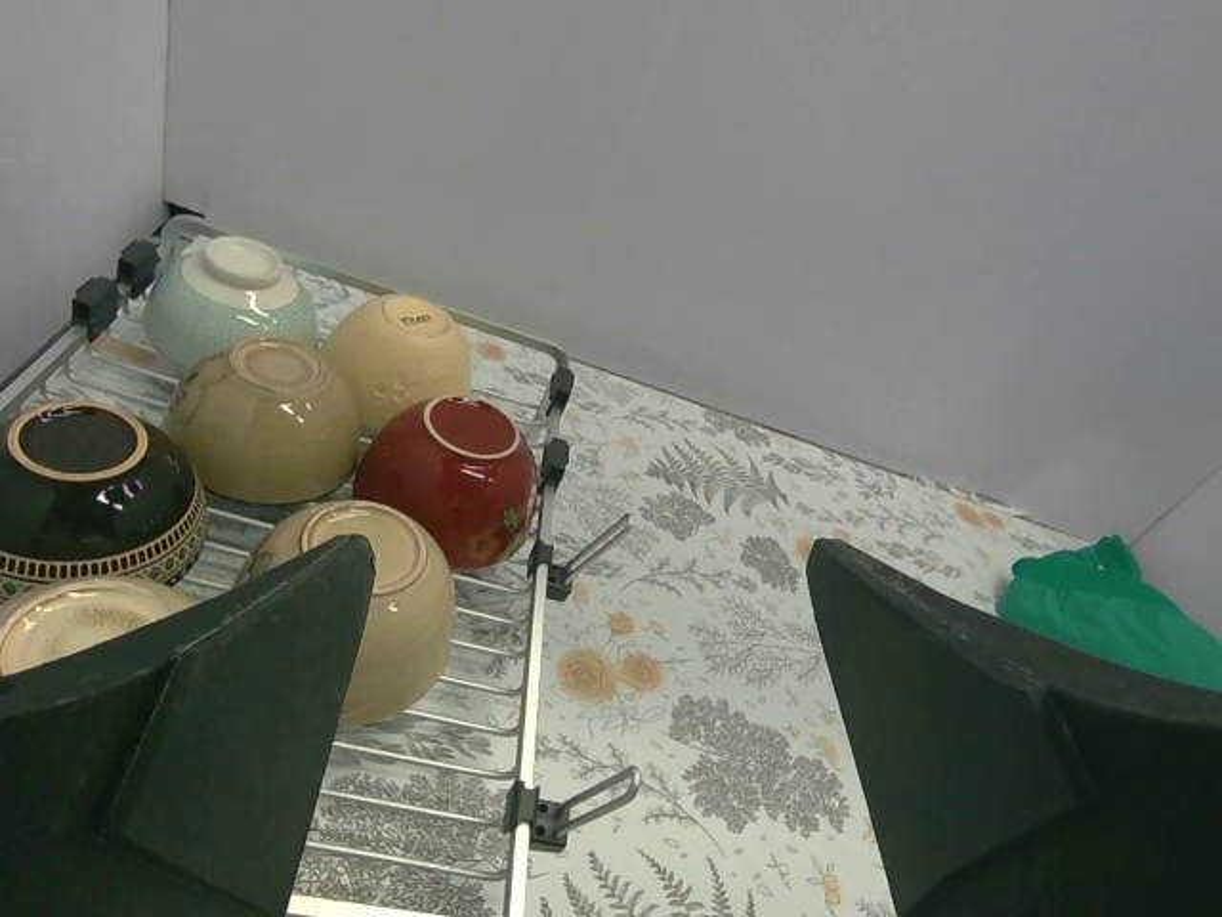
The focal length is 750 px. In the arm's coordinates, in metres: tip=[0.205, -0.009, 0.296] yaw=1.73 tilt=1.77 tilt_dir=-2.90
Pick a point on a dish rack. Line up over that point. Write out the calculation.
Dish rack: at (434, 812)
Where the gripper would land: below the picture
Gap right in the picture ~ 0.031 m
Gap up in the picture ~ 0.082 m
Picture right, in the arm's axes = (cos(yaw), sin(yaw)) = (cos(1.73), sin(1.73)) = (-0.159, 0.987)
Picture up, in the arm's axes = (-sin(yaw), cos(yaw)) = (-0.987, -0.159)
Move = gap right * picture right + gap up * picture up = 0.031 * (-0.159, 0.987) + 0.082 * (-0.987, -0.159) = (-0.086, 0.018) m
Target = tip + move = (0.205, -0.009) + (-0.086, 0.018) = (0.119, 0.009) m
Distance to move = sqrt((-0.086)**2 + 0.018**2) = 0.088 m
Lined up already (within 0.02 m)? 0.088 >= 0.02, so no
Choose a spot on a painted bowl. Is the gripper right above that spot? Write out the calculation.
Painted bowl: at (451, 463)
Where the gripper would land: below the picture
Gap right in the picture ~ -0.014 m
Gap up in the picture ~ 0.225 m
Picture right, in the arm's axes = (cos(yaw), sin(yaw)) = (cos(1.73), sin(1.73)) = (-0.159, 0.987)
Picture up, in the arm's axes = (-sin(yaw), cos(yaw)) = (-0.987, -0.159)
Move = gap right * picture right + gap up * picture up = -0.014 * (-0.159, 0.987) + 0.225 * (-0.987, -0.159) = (-0.220, -0.050) m
Target = tip + move = (0.205, -0.009) + (-0.220, -0.050) = (-0.015, -0.059) m
Distance to move = sqrt((-0.220)**2 + (-0.050)**2) = 0.226 m
Lined up (within 0.02 m)? 0.226 >= 0.02, so no
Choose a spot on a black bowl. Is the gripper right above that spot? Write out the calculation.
Black bowl: at (100, 491)
Where the gripper would land: below the picture
Gap right in the picture ~ -0.157 m
Gap up in the picture ~ 0.141 m
Picture right, in the arm's axes = (cos(yaw), sin(yaw)) = (cos(1.73), sin(1.73)) = (-0.159, 0.987)
Picture up, in the arm's axes = (-sin(yaw), cos(yaw)) = (-0.987, -0.159)
Move = gap right * picture right + gap up * picture up = -0.157 * (-0.159, 0.987) + 0.141 * (-0.987, -0.159) = (-0.114, -0.177) m
Target = tip + move = (0.205, -0.009) + (-0.114, -0.177) = (0.091, -0.186) m
Distance to move = sqrt((-0.114)**2 + (-0.177)**2) = 0.211 m
Lined up (within 0.02 m)? 0.211 >= 0.02, so no
